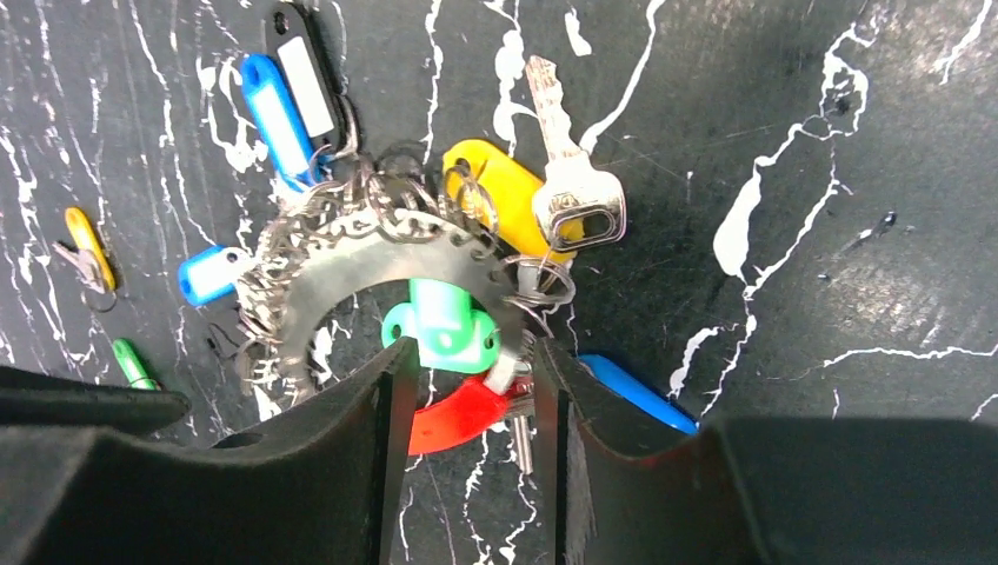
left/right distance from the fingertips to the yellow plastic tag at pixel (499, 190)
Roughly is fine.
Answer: right: 8mm
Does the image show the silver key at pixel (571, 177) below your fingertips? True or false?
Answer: false
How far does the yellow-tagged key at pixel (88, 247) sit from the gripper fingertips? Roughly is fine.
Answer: ~256mm
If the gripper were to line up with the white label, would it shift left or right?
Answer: left
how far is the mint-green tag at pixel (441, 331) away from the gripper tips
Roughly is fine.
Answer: ~26mm
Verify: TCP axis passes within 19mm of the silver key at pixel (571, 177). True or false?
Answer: false
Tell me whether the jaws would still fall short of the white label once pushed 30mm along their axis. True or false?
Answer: true
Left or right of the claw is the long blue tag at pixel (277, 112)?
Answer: left
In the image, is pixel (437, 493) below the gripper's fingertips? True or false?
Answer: true
